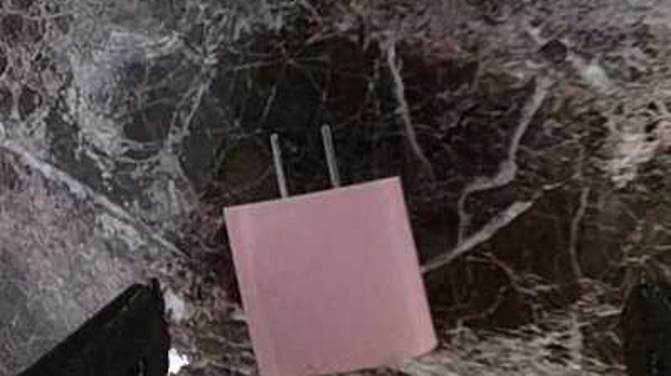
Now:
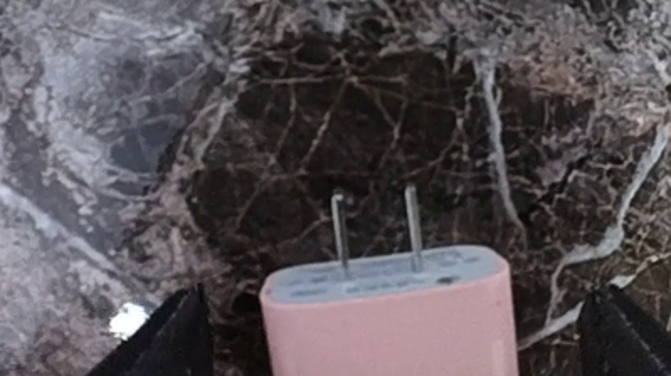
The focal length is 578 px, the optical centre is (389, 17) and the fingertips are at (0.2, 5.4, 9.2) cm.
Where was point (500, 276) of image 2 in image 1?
[390, 181]
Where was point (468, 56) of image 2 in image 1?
[374, 37]
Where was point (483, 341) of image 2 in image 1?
[384, 232]
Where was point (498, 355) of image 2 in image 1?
[397, 245]
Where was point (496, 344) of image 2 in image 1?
[395, 236]
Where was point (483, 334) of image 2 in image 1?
[383, 227]
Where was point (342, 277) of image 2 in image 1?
[283, 197]
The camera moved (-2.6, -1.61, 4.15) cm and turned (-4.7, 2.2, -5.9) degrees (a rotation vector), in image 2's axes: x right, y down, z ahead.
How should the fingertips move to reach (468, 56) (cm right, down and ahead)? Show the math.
Same point in image 1: (374, 37)
Lens distortion: small
With the camera's turn undone = (374, 37) rotated by (4.7, -2.2, 5.9) degrees = (352, -13)
Parallax in x = 352 − 468 = -116 px
Pixels from centre = 352 − 389 = -37 px
Depth = (focal length × move right − pixels from centre × move ahead) ÷ parallax = (578 × (-2.6) − (-37) × 4.15) ÷ (-116) = (-1502.8 − (-153.55)) ÷ (-116) = -1349.25 ÷ (-116) = 11.6 cm
Right of the camera = (x − centre x) × depth ÷ focal length = (468 − 389) × 11.6 ÷ 578 = 1.6 cm
Down from the camera = (y − centre y) × depth ÷ focal length = (56 − 17) × 11.6 ÷ 578 = 0.8 cm
Offset = (right, down, depth) − fingertips = (1.6, 0.8, 11.6) − (0.2, 5.4, 9.2) = (1.4, -4.6, 2.4) cm
Between the fingers? no
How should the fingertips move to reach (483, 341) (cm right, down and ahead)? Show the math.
Same point in image 1: (384, 232)
Lens distortion: too large to triangulate
Estimated depth ≈ 8.1 cm
Right of the camera ≈ 1.5 cm
Down from the camera ≈ 5.2 cm
Offset = (right, down, depth) − fingertips = (1.5, 5.2, 8.1) − (0.2, 5.4, 9.2) = (1.3, -0.2, -1.1) cm
Between the fingers? yes
